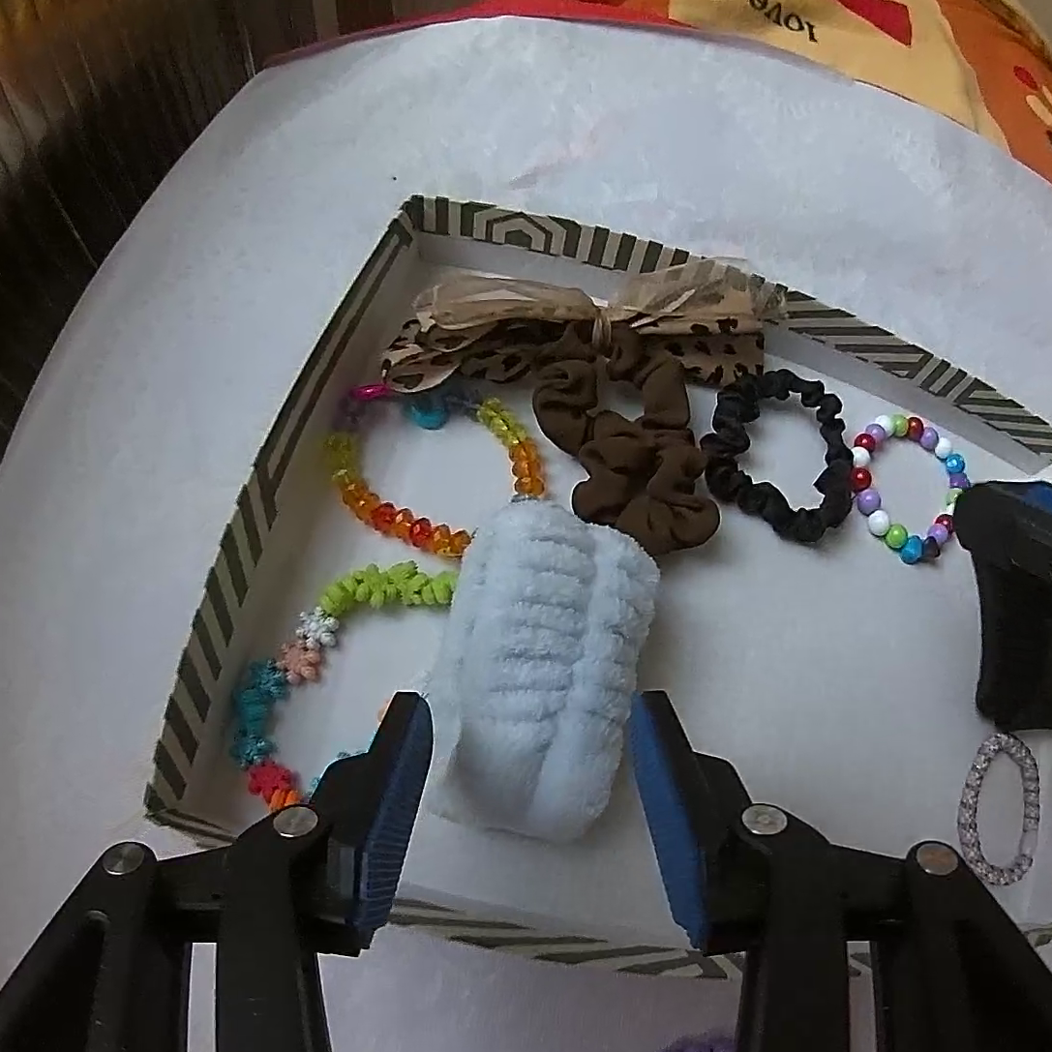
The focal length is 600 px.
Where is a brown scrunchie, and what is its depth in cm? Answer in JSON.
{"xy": [642, 466], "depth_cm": 17.6}
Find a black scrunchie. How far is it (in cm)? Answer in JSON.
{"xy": [728, 484], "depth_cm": 19.5}
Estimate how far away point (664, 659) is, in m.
0.179
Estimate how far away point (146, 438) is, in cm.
18.5
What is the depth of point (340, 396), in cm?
18.6
